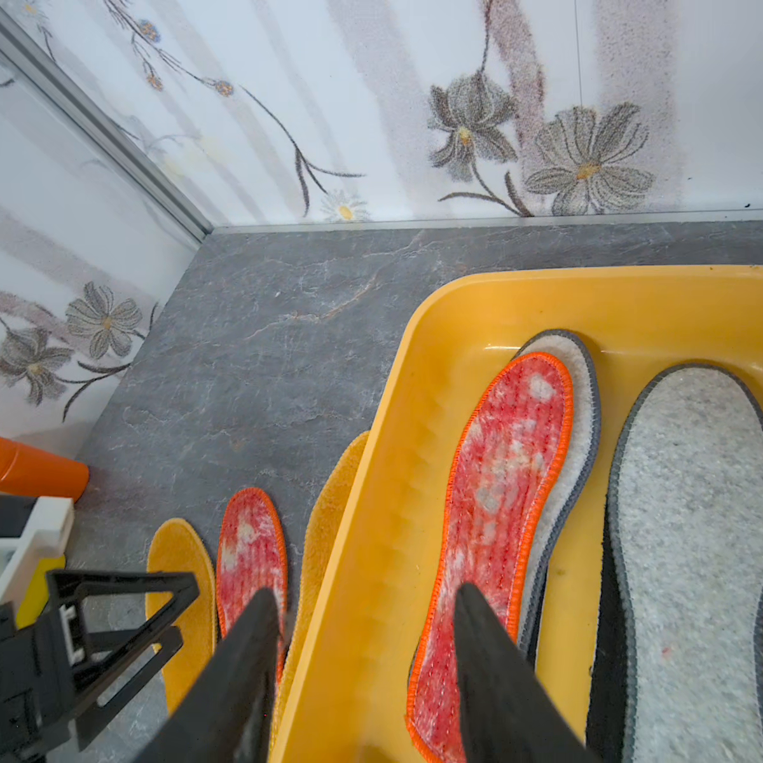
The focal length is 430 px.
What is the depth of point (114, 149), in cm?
62.3
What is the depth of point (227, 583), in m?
0.381
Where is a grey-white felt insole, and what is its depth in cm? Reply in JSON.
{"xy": [699, 501], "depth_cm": 23.8}
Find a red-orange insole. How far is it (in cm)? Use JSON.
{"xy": [512, 449], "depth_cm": 29.0}
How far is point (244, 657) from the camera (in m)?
0.075
